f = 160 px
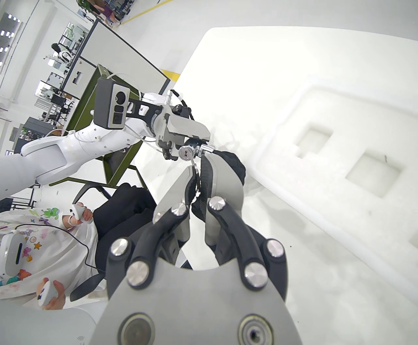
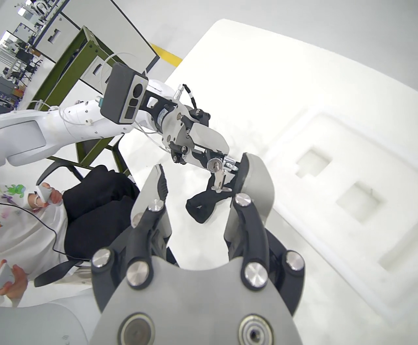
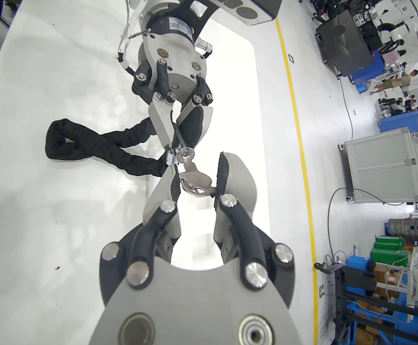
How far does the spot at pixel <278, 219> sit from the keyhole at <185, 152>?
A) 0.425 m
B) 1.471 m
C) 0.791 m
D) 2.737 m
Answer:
B)
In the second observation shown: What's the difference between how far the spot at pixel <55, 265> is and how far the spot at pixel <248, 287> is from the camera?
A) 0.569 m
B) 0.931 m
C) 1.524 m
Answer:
A)
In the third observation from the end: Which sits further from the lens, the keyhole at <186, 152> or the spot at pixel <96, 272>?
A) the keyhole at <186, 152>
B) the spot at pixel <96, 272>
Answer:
B)
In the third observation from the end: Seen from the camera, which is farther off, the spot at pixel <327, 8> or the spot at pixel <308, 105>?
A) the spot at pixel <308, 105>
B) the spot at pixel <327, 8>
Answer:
B)
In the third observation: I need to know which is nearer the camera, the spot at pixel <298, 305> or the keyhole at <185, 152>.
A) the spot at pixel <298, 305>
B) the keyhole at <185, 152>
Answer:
B)
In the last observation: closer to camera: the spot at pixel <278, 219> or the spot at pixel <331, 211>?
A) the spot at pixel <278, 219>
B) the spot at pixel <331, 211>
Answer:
A)
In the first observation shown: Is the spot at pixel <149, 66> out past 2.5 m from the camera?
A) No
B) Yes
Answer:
A)
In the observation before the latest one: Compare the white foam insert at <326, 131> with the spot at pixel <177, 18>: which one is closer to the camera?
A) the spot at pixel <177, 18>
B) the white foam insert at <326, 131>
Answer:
B)
